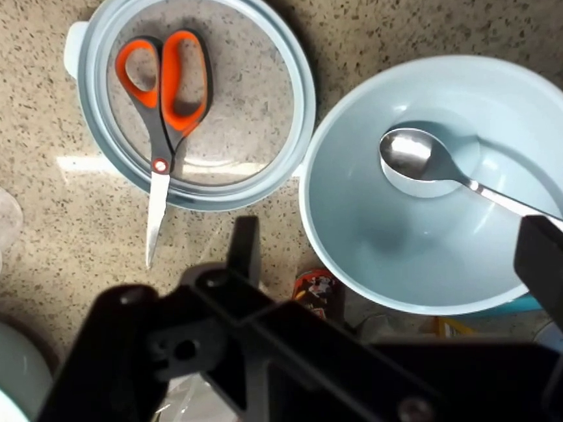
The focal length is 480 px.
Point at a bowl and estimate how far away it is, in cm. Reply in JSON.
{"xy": [352, 168], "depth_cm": 35.6}
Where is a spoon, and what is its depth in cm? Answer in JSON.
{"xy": [497, 197], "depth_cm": 32.6}
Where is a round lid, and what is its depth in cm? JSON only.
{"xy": [301, 110], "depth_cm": 36.2}
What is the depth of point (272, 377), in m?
0.094
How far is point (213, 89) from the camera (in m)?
0.373
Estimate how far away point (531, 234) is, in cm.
15.2
